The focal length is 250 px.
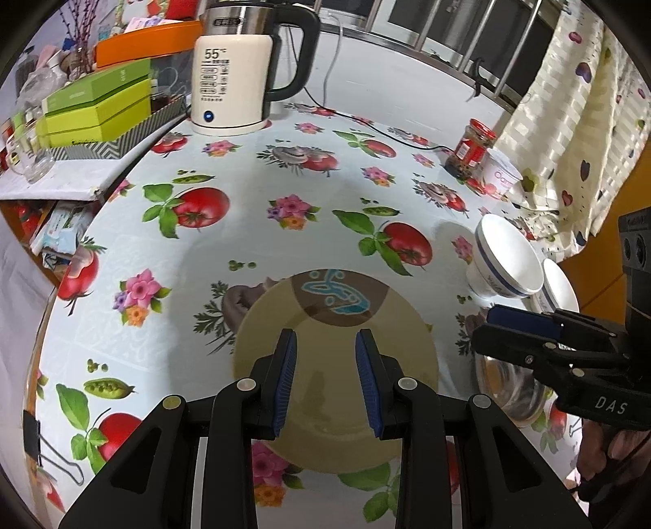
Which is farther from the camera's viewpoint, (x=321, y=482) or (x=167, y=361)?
(x=167, y=361)

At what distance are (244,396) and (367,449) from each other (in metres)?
0.110

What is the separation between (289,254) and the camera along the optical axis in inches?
9.36

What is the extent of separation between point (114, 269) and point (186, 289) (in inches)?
3.44

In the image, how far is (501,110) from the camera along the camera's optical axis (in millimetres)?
496

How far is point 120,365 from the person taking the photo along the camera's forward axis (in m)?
0.141

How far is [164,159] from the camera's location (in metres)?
0.280

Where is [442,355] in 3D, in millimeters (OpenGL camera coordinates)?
(115, -79, -214)

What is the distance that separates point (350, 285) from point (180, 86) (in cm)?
62.9

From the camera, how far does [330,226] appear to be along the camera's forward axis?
0.892 ft

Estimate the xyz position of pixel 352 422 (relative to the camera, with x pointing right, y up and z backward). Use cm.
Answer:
(2.0, -10.2, -14.9)

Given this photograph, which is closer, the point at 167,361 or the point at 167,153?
the point at 167,361

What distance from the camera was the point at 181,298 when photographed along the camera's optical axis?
18.7 cm

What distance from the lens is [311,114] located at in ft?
1.528

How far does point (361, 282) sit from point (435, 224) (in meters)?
0.200

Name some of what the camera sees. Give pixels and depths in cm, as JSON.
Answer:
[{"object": "tomato-print tablecloth", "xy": [252, 228], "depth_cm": 24.5}]

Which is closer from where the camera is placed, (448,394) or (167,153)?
(448,394)

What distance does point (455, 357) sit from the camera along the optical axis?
215 mm
